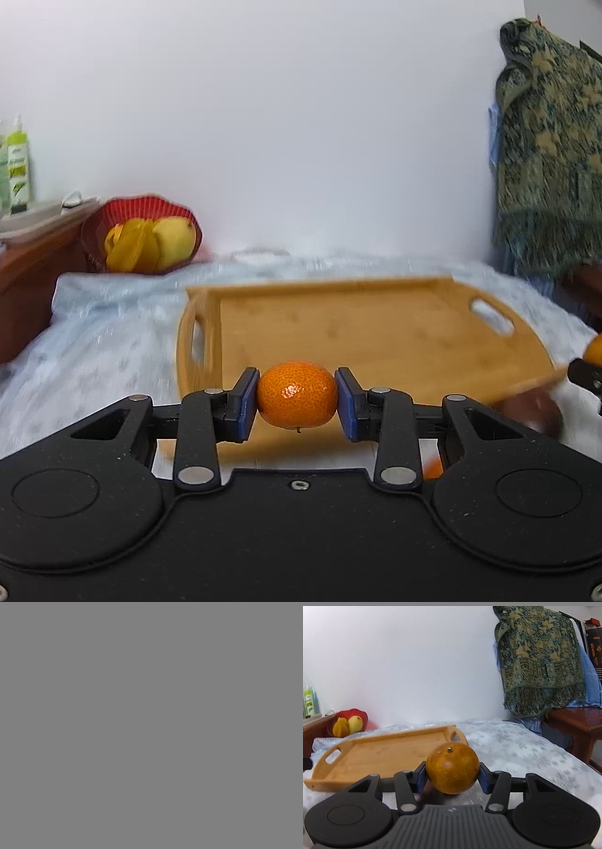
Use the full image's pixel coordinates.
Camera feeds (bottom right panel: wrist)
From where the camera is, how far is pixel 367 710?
2.379ft

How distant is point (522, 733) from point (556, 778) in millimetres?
252

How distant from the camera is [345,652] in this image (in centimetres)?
61.7

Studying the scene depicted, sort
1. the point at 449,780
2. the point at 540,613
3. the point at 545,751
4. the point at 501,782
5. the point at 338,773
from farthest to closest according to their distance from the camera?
the point at 540,613 → the point at 545,751 → the point at 338,773 → the point at 449,780 → the point at 501,782

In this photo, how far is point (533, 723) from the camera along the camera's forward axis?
0.65m

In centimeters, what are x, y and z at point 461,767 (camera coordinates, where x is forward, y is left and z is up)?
(11.3, -0.7, -3.1)

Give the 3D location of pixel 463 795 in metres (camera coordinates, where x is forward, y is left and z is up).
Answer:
(0.209, -0.016, -0.103)

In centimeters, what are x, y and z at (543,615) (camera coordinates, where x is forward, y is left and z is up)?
(57.2, -53.7, 66.3)

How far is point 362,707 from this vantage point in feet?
2.35

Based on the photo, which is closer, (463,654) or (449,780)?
(449,780)

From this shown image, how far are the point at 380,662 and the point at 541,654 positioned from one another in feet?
2.75

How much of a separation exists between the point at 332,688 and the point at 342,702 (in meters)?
0.12

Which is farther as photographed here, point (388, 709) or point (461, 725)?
point (388, 709)

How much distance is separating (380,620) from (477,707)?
2.402 feet

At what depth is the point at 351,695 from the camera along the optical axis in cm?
69.1

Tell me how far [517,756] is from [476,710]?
1.637ft

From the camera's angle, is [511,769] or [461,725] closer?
[511,769]

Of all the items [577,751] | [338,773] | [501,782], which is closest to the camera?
[501,782]

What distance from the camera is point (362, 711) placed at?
0.67 meters

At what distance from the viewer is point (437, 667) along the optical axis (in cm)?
70.3

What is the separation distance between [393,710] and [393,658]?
27.5cm

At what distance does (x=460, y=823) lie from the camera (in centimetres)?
4.8

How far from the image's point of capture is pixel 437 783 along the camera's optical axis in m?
0.12
